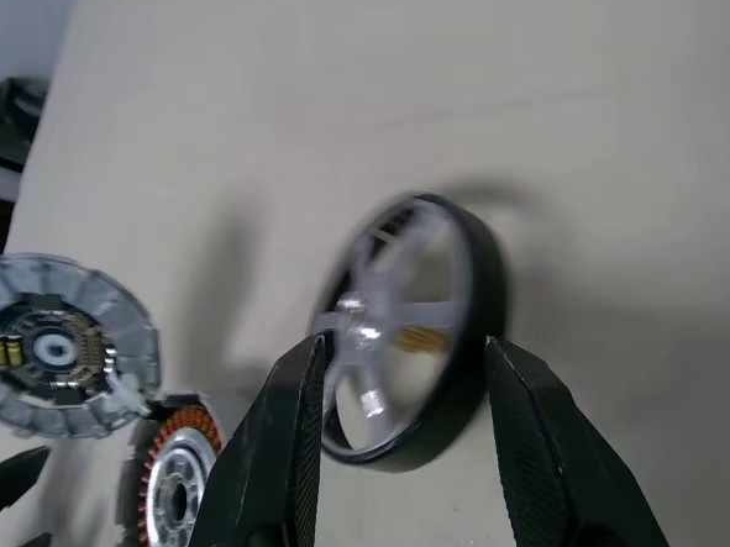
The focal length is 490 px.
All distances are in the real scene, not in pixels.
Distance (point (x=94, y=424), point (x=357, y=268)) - 15.1 centimeters.
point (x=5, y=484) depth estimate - 28.0 centimeters.
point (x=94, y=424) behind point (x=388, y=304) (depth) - 7.6 centimeters.
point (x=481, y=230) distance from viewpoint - 11.9 centimeters.
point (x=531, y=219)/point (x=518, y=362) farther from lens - Point (x=531, y=219).
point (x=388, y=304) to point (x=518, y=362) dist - 4.9 centimeters.
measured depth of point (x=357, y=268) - 14.3 centimeters.
